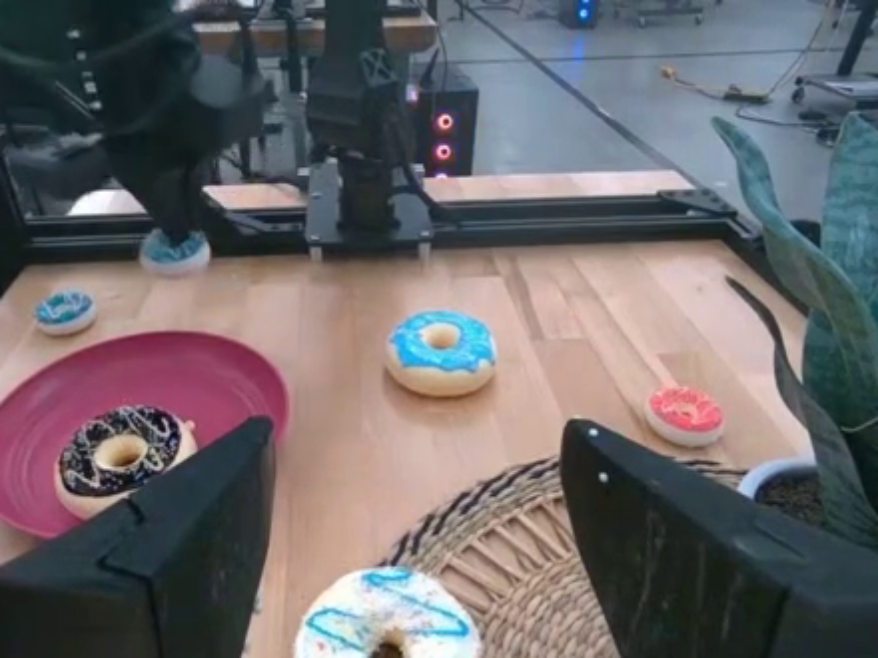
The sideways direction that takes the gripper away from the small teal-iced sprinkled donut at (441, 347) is left.
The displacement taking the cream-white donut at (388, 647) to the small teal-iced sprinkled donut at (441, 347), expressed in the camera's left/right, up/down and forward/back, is 2.0 in to the right, 5.5 in up and 7.6 in forward.
